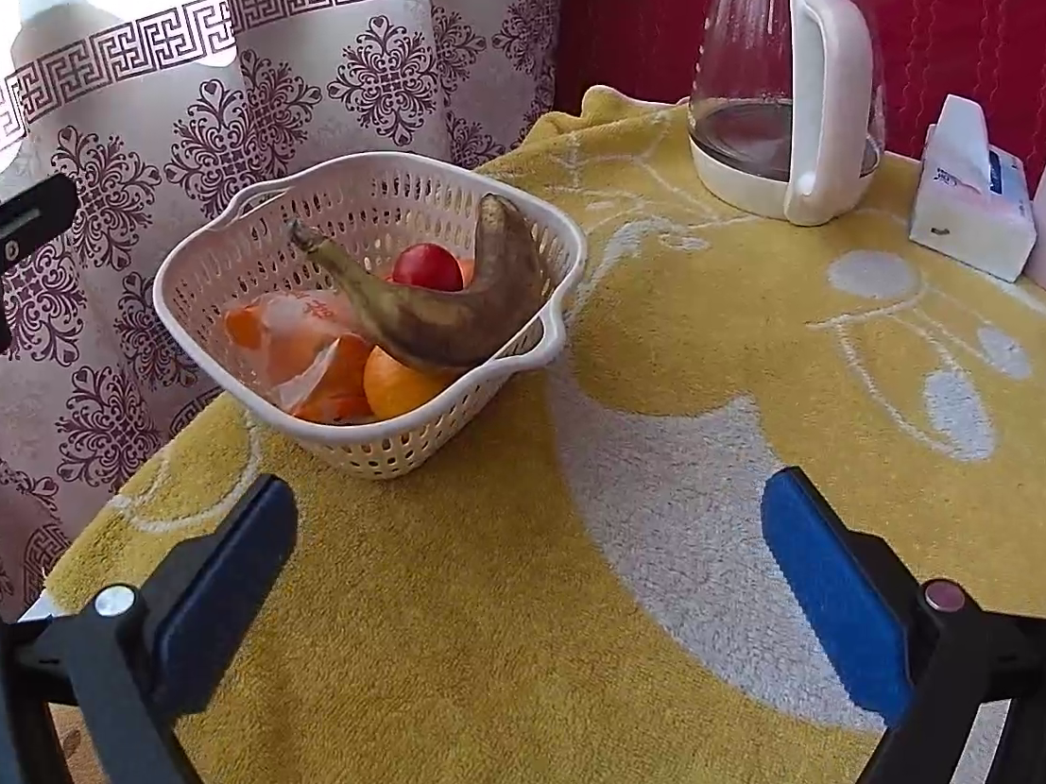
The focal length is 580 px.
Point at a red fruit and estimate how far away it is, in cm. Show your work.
Position in the image: (426, 264)
Opposite edges: (396, 260), (460, 271)
Span in pixels = √((460 - 396)² + (271 - 260)²) = 65 px
Physical span ≈ 2.8 cm
Depth = focal length × physical span / span in pixels = 580 × 2.8 / 65 = 25.0 cm
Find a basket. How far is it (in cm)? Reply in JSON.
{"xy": [379, 204], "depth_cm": 31.8}
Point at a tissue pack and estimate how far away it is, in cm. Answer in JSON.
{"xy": [971, 208], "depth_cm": 29.7}
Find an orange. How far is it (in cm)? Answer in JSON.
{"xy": [394, 387], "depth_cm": 20.9}
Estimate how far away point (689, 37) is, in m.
0.777
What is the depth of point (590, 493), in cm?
22.1
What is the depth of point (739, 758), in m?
0.133
